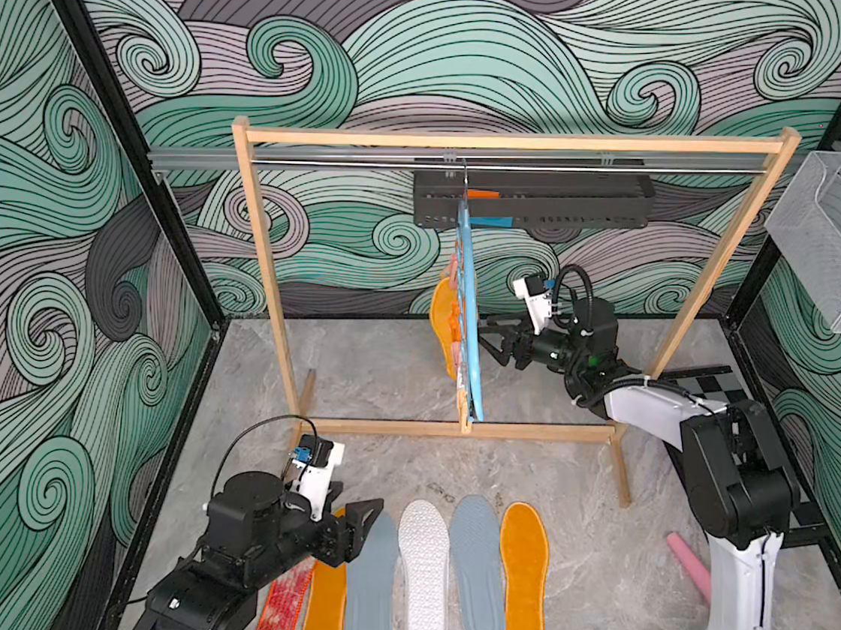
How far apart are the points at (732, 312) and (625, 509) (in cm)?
59.3
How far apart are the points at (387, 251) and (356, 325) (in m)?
0.179
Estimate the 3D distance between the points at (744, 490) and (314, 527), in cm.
46.4
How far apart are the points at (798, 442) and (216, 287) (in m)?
1.244
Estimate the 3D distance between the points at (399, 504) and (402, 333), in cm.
40.8
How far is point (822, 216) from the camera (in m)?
0.842
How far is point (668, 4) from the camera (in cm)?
80.5
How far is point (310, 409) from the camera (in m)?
1.086
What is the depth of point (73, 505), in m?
0.812
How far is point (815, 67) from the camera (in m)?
0.869
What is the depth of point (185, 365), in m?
1.155
